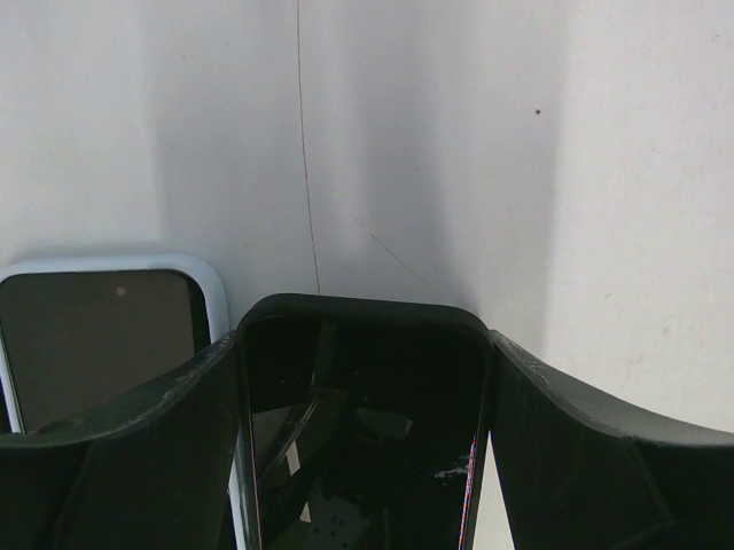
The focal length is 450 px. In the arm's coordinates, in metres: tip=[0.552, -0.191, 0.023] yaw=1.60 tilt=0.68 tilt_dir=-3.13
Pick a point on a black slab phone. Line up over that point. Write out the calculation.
Black slab phone: pixel (367, 435)
Going straight down, the gripper lands at: (365, 331)
Offset right in the image ≈ 0.000 m
Offset up in the image ≈ -0.028 m
Image right, in the arm's axes = (cos(yaw), sin(yaw)) = (cos(1.60), sin(1.60)) = (-0.029, 1.000)
Image up, in the arm's axes = (-sin(yaw), cos(yaw)) = (-1.000, -0.029)
Move = offset right * image right + offset up * image up = 0.000 * (-0.029, 1.000) + (-0.028) * (-1.000, -0.029) = (0.028, 0.001) m
Target = tip + move = (0.552, -0.191) + (0.028, 0.001) = (0.580, -0.190) m
Length of the move = sqrt(0.028^2 + 0.001^2) = 0.028 m
Lined up before moving (within 0.02 m)? 0.028 >= 0.02, so no
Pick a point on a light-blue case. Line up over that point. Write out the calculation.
Light-blue case: pixel (103, 344)
Going straight down, the gripper lands at: (365, 331)
Offset right in the image ≈ -0.082 m
Offset up in the image ≈ -0.001 m
Image right, in the arm's axes = (cos(yaw), sin(yaw)) = (cos(1.60), sin(1.60)) = (-0.029, 1.000)
Image up, in the arm's axes = (-sin(yaw), cos(yaw)) = (-1.000, -0.029)
Move = offset right * image right + offset up * image up = -0.082 * (-0.029, 1.000) + (-0.001) * (-1.000, -0.029) = (0.003, -0.082) m
Target = tip + move = (0.552, -0.191) + (0.003, -0.082) = (0.555, -0.273) m
Length of the move = sqrt(0.003^2 + (-0.082)^2) = 0.082 m
Lined up before moving (within 0.02 m)? 0.082 >= 0.02, so no
